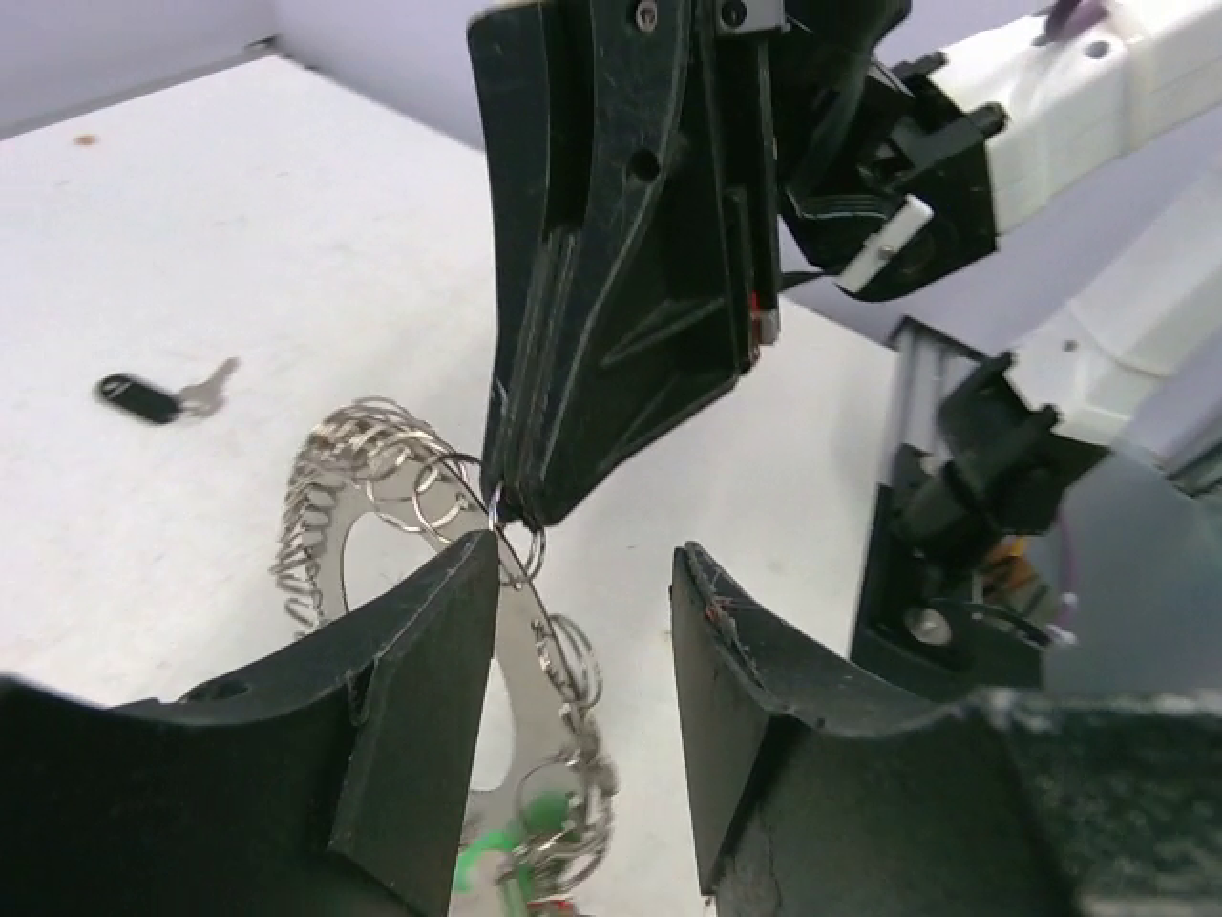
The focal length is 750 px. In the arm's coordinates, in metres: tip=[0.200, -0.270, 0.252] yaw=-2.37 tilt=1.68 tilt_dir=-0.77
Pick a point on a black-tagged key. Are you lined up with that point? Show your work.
Black-tagged key: pixel (121, 390)
Going straight down, the gripper lands at: (441, 897)
Gap right in the picture ~ -0.227 m
Gap up in the picture ~ 0.238 m
Picture right, in the arm's axes = (cos(yaw), sin(yaw)) = (cos(-2.37), sin(-2.37)) = (-0.717, -0.697)
Picture up, in the arm's axes = (-sin(yaw), cos(yaw)) = (0.697, -0.717)
Move = gap right * picture right + gap up * picture up = -0.227 * (-0.717, -0.697) + 0.238 * (0.697, -0.717) = (0.329, -0.012) m
Goal = tip + move = (0.200, -0.270) + (0.329, -0.012) = (0.529, -0.282) m
Distance to move = sqrt(0.329**2 + (-0.012)**2) = 0.329 m
Lined up (within 0.02 m)? 0.329 >= 0.02, so no
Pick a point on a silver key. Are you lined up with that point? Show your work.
Silver key: pixel (201, 400)
Going straight down, the gripper lands at: (441, 897)
Gap right in the picture ~ -0.187 m
Gap up in the picture ~ 0.248 m
Picture right, in the arm's axes = (cos(yaw), sin(yaw)) = (cos(-2.37), sin(-2.37)) = (-0.717, -0.697)
Picture up, in the arm's axes = (-sin(yaw), cos(yaw)) = (0.697, -0.717)
Move = gap right * picture right + gap up * picture up = -0.187 * (-0.717, -0.697) + 0.248 * (0.697, -0.717) = (0.307, -0.047) m
Goal = tip + move = (0.200, -0.270) + (0.307, -0.047) = (0.507, -0.317) m
Distance to move = sqrt(0.307**2 + (-0.047)**2) = 0.311 m
Lined up (within 0.02 m)? 0.311 >= 0.02, so no
